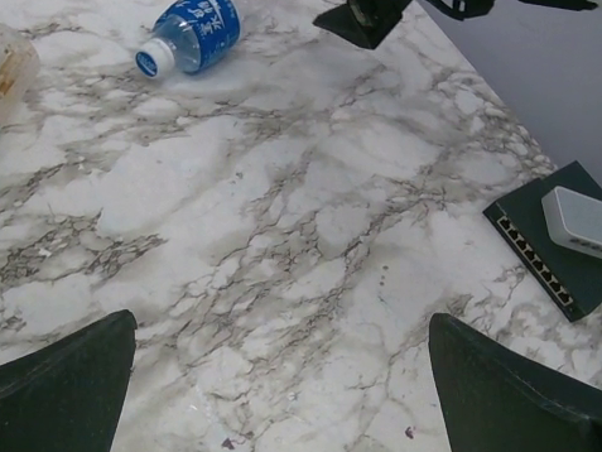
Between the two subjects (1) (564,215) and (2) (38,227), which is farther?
(1) (564,215)

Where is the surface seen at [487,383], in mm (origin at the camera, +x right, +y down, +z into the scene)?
(39, 32, 100)

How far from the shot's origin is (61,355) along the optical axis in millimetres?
106

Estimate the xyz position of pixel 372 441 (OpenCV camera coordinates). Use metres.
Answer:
(0.057, 0.171, 0.381)

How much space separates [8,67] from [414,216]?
39.5 cm

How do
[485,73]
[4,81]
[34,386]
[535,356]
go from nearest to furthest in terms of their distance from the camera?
1. [34,386]
2. [4,81]
3. [535,356]
4. [485,73]

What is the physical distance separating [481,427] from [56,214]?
37.2 centimetres

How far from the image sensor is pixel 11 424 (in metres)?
0.09

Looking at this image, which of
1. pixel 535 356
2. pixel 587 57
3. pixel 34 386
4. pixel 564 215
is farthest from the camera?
pixel 587 57

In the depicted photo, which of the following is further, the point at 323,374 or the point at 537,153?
the point at 537,153

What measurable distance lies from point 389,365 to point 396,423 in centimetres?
5.0

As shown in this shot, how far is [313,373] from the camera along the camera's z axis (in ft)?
1.29

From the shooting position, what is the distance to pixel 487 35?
762mm

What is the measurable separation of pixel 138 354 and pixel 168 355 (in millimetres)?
22

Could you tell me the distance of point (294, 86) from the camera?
0.58m

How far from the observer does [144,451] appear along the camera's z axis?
0.32 metres

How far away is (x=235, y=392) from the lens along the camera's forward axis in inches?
14.29

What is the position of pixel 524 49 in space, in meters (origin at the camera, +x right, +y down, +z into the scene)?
(0.322, -0.253, 0.727)

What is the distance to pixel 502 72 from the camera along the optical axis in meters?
0.76

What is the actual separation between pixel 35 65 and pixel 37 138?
6.1 cm

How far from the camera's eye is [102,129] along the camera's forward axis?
0.45m

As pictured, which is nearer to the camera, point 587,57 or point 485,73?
point 587,57

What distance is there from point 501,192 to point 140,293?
1.484 feet
